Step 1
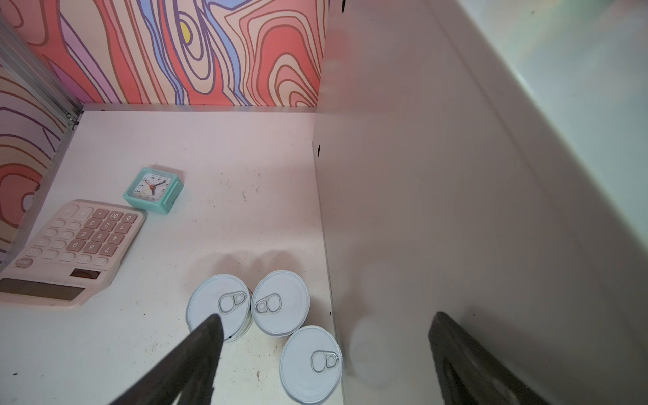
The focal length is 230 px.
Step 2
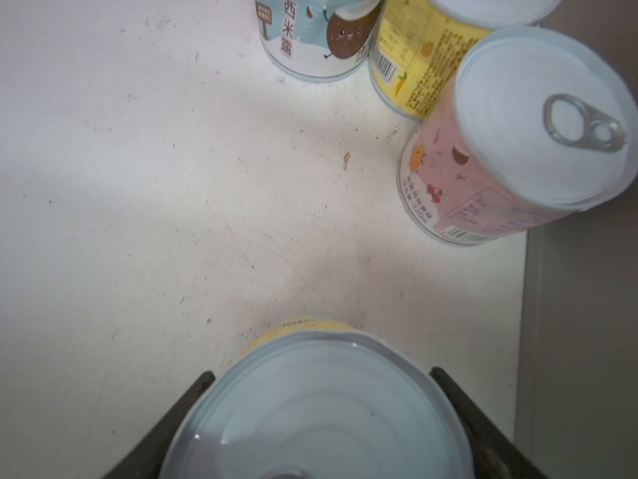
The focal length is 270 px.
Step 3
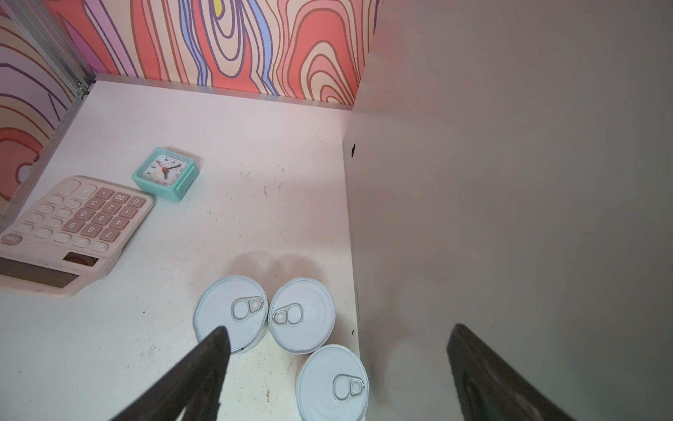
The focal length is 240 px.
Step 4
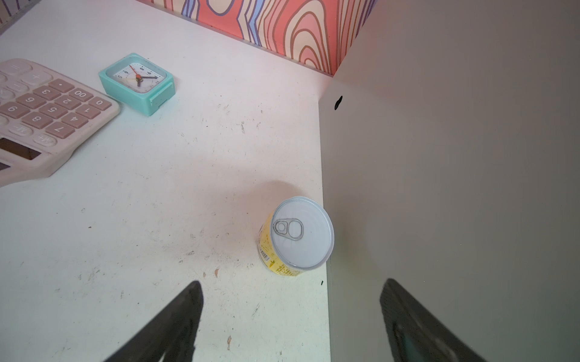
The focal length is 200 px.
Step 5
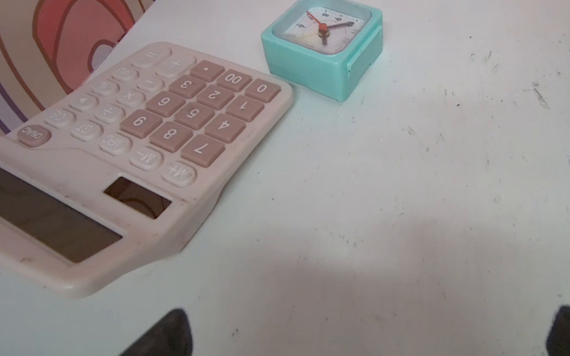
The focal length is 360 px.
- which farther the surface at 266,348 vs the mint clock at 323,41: The mint clock at 323,41
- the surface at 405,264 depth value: 16.9 cm
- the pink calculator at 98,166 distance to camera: 20.5 cm
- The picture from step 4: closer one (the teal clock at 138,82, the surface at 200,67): The teal clock at 138,82
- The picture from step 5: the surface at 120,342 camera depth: 18.6 cm
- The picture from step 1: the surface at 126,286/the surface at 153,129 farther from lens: The surface at 153,129
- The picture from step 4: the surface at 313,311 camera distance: 24.4 cm
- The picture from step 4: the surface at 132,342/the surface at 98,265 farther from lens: The surface at 98,265
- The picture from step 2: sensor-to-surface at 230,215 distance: 14.5 cm
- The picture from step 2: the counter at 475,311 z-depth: 14.7 cm
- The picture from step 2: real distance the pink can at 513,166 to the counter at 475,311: 7.9 cm
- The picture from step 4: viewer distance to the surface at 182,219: 23.8 cm
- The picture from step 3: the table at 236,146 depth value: 42.5 cm
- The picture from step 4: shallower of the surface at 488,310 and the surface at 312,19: The surface at 488,310
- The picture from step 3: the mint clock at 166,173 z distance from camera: 34.7 cm
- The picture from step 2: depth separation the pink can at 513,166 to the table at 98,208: 4.1 cm
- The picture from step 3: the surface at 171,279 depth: 30.9 cm
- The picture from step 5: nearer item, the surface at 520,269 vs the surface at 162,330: The surface at 162,330
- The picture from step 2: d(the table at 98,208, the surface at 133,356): 7.4 cm
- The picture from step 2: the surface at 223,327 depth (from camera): 13.4 cm
